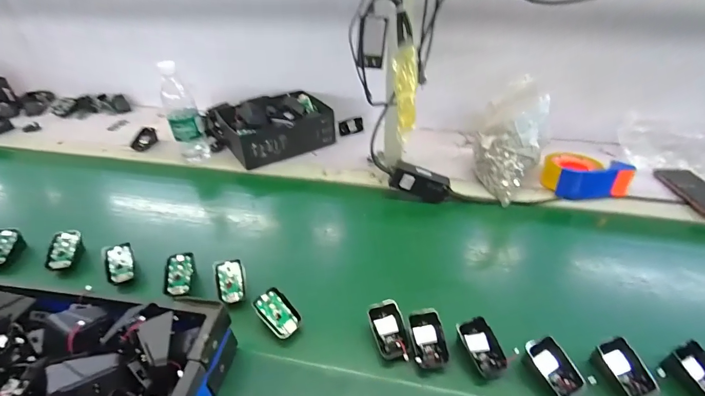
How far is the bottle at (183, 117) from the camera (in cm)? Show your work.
Opposite edges: (163, 61), (198, 161)
Actual size ≈ 23.7 cm
Apparent size = √((198 - 163)² + (161 - 61)²) = 106 px
Focal length ≈ 360 px
Distance = focal length × actual size / apparent size = 360 × 23.7 / 106 = 80.5 cm
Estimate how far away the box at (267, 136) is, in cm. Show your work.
Opposite edges: (225, 143), (334, 111)
Actual size ≈ 28.3 cm
Apparent size = √((334 - 225)² + (143 - 111)²) = 114 px
Distance = focal length × actual size / apparent size = 360 × 28.3 / 114 = 89.4 cm
